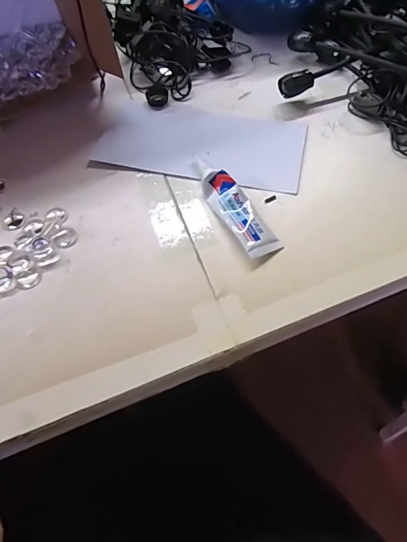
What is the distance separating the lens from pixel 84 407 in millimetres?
348

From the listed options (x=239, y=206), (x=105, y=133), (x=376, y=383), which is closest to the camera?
(x=239, y=206)

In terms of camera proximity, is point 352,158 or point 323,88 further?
point 323,88

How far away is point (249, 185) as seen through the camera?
0.439 metres

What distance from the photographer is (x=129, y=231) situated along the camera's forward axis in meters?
0.421

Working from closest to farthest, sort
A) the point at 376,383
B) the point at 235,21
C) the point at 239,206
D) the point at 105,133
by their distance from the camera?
the point at 239,206 → the point at 105,133 → the point at 235,21 → the point at 376,383

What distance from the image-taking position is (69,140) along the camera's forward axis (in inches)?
19.77

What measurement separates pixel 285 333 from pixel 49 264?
228 mm

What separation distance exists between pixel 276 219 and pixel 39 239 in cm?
23.3

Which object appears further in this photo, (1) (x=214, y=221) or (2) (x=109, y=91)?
(2) (x=109, y=91)

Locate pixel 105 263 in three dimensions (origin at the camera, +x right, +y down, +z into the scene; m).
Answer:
(-0.091, -0.009, 0.407)

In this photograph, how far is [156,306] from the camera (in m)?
0.386

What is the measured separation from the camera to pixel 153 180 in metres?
0.458

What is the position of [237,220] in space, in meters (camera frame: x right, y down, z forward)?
(0.033, -0.051, 0.414)

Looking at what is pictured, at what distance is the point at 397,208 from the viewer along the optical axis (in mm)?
415

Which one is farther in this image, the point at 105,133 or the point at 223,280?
the point at 105,133

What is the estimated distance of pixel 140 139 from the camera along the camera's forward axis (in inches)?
19.60

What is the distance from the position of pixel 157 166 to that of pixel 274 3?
0.299 metres

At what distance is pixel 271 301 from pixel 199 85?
0.318 metres

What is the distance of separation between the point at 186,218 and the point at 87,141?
0.587ft

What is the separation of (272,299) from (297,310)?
0.078 feet

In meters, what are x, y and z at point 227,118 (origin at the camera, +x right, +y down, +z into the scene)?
(0.029, -0.190, 0.506)

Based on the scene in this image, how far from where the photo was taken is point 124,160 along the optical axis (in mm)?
487
